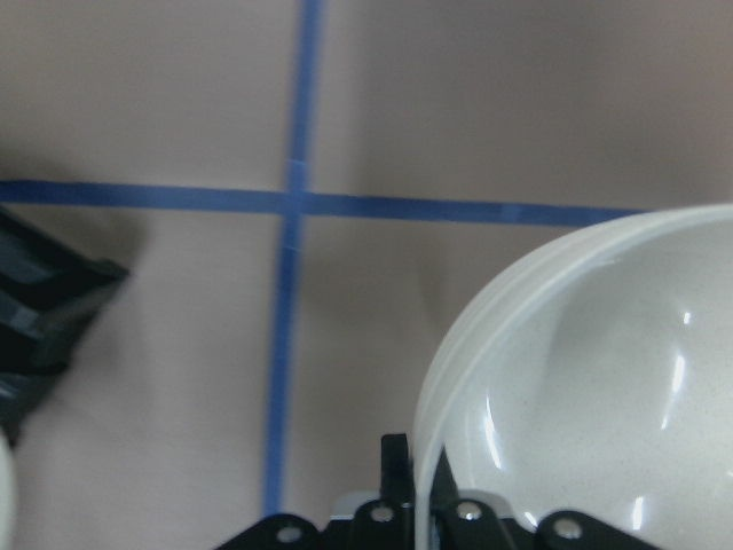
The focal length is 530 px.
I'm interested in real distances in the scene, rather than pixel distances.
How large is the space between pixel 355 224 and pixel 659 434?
0.150m

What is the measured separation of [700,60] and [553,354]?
0.162 metres

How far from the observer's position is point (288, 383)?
0.249 meters

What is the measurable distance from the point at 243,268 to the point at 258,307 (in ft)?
0.062

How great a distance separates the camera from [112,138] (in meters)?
0.222

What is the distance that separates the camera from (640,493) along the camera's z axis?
0.666 ft

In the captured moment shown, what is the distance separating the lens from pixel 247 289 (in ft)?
0.785

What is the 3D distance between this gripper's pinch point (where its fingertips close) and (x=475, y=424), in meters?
0.047

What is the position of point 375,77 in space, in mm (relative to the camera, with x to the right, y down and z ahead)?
(2, -87, 231)

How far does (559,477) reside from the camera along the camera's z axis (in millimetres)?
205

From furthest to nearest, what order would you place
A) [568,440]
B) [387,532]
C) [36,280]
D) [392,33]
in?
[392,33] → [568,440] → [36,280] → [387,532]

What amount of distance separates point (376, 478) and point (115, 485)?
0.403 feet

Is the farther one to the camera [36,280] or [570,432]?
[570,432]

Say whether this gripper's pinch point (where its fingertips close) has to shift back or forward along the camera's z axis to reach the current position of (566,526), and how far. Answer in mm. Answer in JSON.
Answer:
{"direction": "back", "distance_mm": 56}

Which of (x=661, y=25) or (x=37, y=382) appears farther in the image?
(x=661, y=25)

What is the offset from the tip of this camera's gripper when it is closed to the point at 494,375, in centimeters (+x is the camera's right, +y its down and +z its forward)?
(3.4, -2.1, 3.8)

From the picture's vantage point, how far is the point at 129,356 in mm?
238

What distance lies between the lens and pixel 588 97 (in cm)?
24.4

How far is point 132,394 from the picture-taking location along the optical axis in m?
0.241

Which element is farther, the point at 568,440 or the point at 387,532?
the point at 568,440

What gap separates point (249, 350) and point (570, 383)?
0.139 meters

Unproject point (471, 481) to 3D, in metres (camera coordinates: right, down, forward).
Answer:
(0.036, 0.072, 0.188)

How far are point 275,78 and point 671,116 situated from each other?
184mm

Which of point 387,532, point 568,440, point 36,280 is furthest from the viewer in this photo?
point 568,440

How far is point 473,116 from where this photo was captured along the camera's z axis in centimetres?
23.9

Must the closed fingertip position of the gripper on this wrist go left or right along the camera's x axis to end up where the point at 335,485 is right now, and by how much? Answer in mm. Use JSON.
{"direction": "left", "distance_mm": 29}

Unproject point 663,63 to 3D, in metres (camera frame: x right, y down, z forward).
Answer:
(0.136, -0.099, 0.246)
